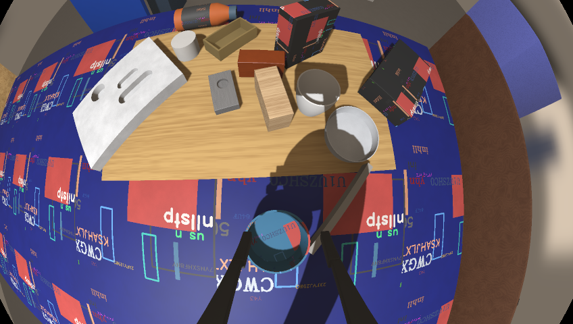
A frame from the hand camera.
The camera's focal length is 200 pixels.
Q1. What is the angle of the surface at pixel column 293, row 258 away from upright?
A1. 5 deg

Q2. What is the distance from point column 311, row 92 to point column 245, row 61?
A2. 4.3 inches

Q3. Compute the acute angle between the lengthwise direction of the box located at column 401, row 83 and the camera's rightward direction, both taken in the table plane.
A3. 51 deg

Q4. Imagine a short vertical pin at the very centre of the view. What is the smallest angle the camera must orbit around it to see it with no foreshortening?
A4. 76 deg

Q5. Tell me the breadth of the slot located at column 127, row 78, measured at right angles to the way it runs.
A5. 0.7 inches

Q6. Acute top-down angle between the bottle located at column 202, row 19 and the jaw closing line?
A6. 5 deg

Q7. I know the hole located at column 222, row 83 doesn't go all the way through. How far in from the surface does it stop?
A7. 0.2 inches

